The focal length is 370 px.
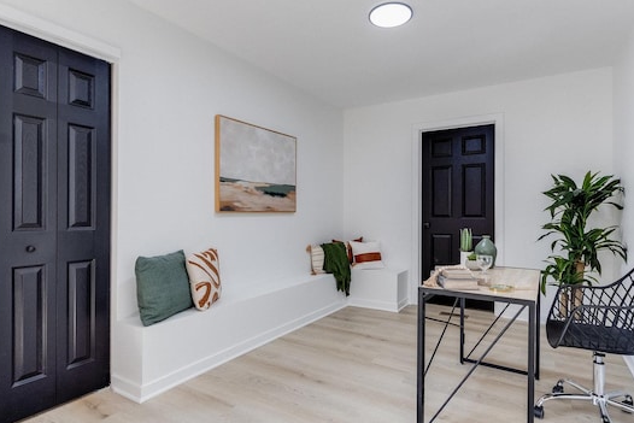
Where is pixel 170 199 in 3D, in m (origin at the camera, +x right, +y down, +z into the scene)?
(-1.06, -0.09, 2.77)

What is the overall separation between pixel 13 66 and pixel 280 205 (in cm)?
226

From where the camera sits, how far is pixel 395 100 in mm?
4524

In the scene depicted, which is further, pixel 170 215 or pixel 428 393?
pixel 170 215

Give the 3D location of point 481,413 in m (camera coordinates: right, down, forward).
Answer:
(0.91, 1.12, 2.02)

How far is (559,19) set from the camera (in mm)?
2610

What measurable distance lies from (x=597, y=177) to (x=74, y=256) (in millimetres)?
4335

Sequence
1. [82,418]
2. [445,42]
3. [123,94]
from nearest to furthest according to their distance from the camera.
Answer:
[82,418], [123,94], [445,42]

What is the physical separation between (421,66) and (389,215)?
1783 millimetres

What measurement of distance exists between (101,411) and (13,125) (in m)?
1.61

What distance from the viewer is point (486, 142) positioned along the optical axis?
4.08 m

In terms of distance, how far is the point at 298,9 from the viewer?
2556mm

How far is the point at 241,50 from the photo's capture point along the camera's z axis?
3237mm

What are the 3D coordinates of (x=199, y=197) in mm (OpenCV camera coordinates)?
(-920, -112, 2996)

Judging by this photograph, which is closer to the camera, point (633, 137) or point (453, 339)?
point (633, 137)

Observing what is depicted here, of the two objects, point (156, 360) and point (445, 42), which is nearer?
point (156, 360)

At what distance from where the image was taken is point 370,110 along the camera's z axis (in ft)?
15.6

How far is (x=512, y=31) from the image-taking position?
2803 millimetres

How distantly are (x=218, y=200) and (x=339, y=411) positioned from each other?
1.86m

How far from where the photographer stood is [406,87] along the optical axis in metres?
4.05

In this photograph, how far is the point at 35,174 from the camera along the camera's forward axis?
6.85 ft

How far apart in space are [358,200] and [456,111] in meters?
1.57

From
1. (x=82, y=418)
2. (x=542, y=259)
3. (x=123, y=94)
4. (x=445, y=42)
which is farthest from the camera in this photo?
(x=542, y=259)
